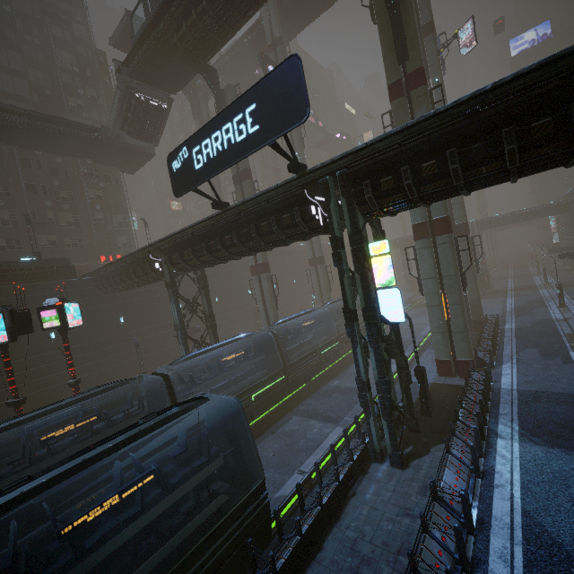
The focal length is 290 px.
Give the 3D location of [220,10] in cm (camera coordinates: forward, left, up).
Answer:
(2053, 478, 1979)

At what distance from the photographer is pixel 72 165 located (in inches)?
1464

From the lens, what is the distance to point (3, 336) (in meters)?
13.2

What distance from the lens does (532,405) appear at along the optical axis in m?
14.0

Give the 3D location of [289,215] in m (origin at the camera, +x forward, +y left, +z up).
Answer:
(12.51, -0.10, 3.11)

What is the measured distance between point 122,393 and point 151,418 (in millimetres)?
25026

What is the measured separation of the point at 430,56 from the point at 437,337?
25192 mm

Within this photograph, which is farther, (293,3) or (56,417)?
(293,3)

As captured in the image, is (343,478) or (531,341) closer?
(343,478)

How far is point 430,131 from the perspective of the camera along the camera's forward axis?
9188 mm

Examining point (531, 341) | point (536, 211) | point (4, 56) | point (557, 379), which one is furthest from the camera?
point (536, 211)

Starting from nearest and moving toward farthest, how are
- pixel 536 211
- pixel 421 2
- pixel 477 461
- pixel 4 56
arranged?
pixel 477 461, pixel 421 2, pixel 4 56, pixel 536 211

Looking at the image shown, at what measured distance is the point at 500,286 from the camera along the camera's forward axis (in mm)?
48625

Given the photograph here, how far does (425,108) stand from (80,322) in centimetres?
2416

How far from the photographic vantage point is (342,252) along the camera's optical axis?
38.1ft

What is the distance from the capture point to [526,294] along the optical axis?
3853 centimetres

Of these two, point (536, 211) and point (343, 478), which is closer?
point (343, 478)

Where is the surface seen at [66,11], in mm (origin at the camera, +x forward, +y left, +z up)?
(39188, 30064, 37657)

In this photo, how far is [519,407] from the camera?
14.0m

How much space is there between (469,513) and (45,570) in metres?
10.7

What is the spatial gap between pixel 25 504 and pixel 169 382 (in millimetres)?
6186

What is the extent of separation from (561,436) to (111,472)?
18.3m

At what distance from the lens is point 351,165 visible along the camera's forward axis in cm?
1032
